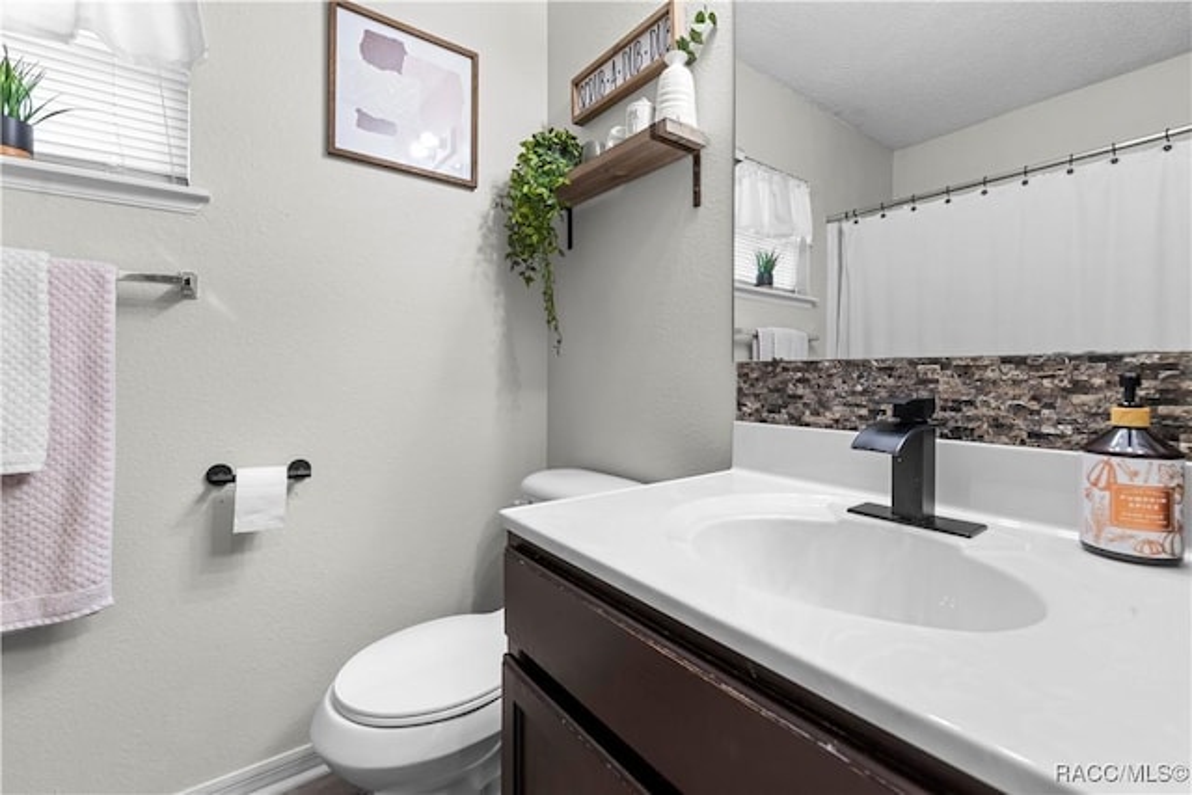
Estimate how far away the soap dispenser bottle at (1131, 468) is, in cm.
59.3
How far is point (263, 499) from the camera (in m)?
1.187
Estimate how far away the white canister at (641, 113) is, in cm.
123.4
